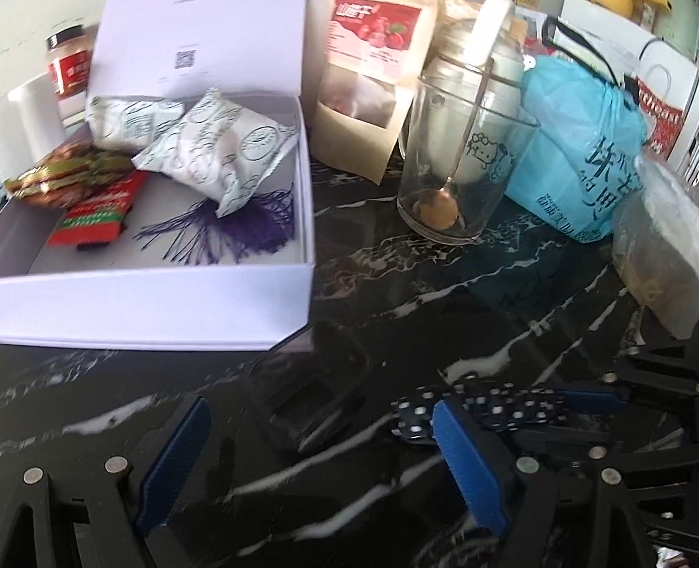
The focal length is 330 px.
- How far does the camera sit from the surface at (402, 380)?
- 165 mm
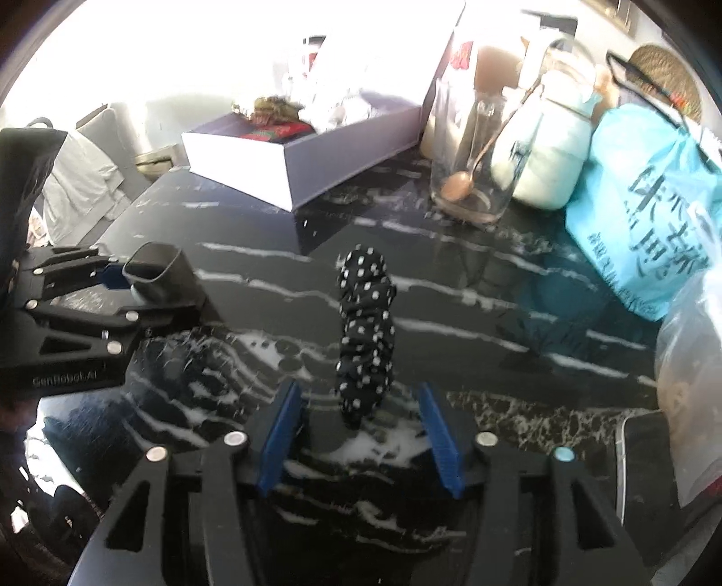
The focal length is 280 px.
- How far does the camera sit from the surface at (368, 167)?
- 273 mm
